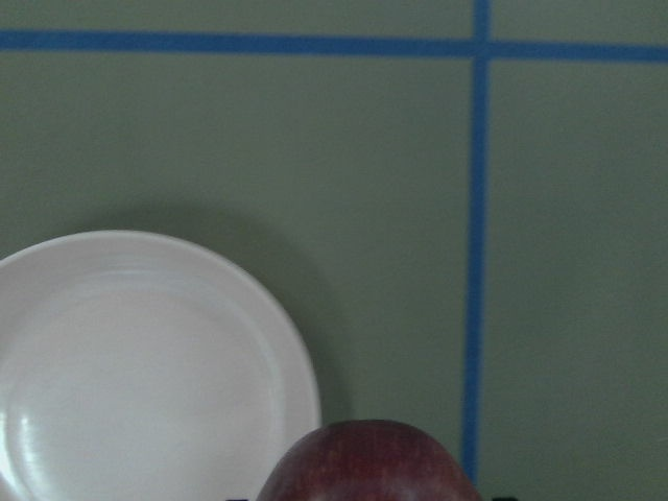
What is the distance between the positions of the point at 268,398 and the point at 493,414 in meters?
0.140

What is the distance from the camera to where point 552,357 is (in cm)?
30.3

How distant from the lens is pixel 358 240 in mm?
293

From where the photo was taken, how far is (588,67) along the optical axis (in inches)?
11.57

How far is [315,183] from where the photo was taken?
0.952 feet

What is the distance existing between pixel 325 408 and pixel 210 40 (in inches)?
9.00

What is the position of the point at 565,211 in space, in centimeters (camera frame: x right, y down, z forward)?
(14.2, -2.5, 29.7)

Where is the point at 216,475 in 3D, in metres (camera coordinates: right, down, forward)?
(-0.070, 0.132, 0.287)

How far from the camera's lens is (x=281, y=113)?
0.286 m

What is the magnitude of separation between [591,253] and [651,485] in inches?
6.34

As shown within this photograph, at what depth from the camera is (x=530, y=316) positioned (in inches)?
11.82

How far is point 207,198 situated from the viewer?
286mm

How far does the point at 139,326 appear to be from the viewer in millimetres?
278

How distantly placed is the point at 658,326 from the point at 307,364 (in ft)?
0.737

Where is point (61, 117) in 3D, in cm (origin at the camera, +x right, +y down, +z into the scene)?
(-15.6, -7.7, 27.6)

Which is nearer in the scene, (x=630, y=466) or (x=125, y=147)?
(x=125, y=147)

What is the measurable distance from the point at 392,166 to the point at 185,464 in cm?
21.5

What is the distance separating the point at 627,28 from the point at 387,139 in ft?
0.533

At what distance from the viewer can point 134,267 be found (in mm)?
273
